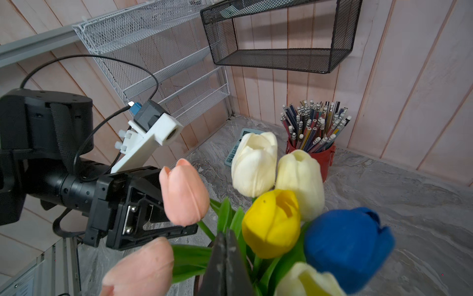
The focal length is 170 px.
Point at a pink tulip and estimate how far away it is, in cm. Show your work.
Position in the image: (186, 199)
Opposite edges: (170, 169), (196, 222)
Span in the image = √((196 − 170)² + (222 − 169)²) = 59 px
True span ≈ 4.2 cm
Depth = focal length × true span ÷ span in the image = 170 × 4.2 ÷ 59 = 12.1 cm
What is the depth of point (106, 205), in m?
0.155
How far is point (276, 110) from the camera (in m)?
0.639
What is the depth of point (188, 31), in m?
0.579
